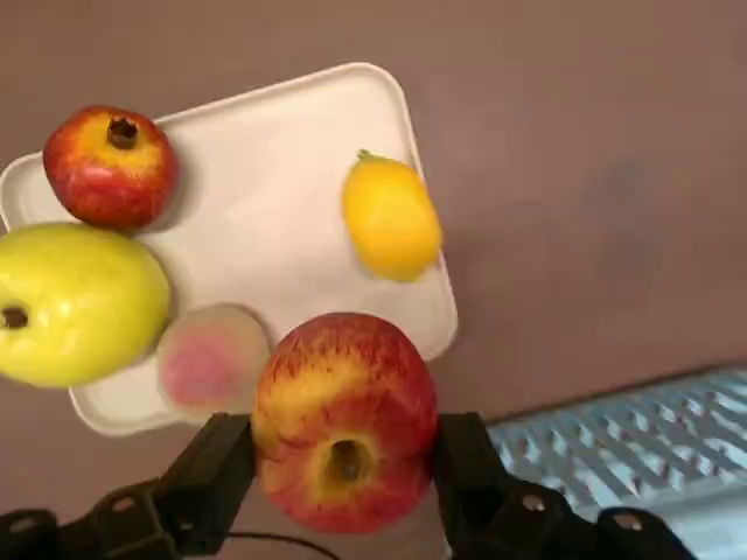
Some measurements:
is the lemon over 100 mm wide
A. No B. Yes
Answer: A
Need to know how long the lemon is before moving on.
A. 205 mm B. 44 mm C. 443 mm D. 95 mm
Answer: D
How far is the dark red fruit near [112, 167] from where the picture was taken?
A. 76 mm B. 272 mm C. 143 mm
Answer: B
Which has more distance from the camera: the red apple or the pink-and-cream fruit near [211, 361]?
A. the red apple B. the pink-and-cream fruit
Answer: B
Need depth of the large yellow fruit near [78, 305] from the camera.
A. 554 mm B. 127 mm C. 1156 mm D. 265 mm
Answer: D
